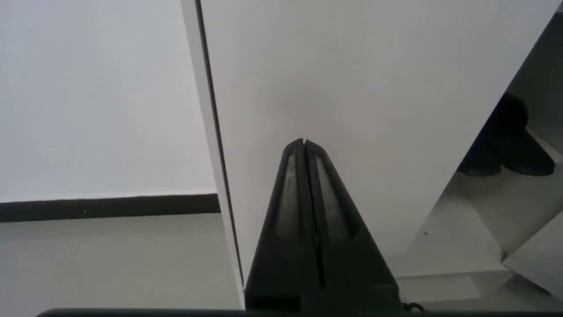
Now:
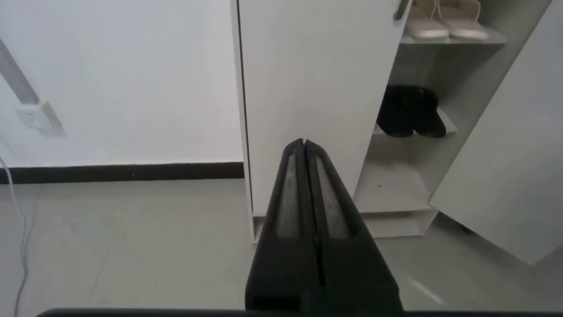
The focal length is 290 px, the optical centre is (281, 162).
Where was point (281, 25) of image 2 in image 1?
out of view
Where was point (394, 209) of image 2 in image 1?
[452, 274]
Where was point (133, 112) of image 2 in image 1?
[66, 129]
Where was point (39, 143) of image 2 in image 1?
out of view
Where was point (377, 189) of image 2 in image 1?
[424, 240]
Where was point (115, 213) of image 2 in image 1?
[52, 268]
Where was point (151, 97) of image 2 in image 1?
[90, 108]
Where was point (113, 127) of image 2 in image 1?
[41, 150]
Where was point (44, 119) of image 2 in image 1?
out of view
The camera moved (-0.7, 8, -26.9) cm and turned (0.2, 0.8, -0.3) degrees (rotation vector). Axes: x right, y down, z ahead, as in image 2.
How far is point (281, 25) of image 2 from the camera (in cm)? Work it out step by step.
Same point in image 1: out of view, so can't triangulate
Estimated depth: about 42.1 cm
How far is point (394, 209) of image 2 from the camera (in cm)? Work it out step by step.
Same point in image 1: (452, 274)
Lens distortion: small
Corrected for the turn = (452, 274) rotated by (-0.2, -0.8, 0.3) degrees = (446, 275)
Disparity in y = 275 - 209 = 66 px
Pixels from centre = 275 - 162 = 113 px
Depth = (focal length * move down - pixels from centre * move ahead) / disparity = (290 * 8 - 113 * (-26.9)) / 66 = (2320 - (-3039.7)) / 66 = 5359.7 / 66 = 81.2 cm
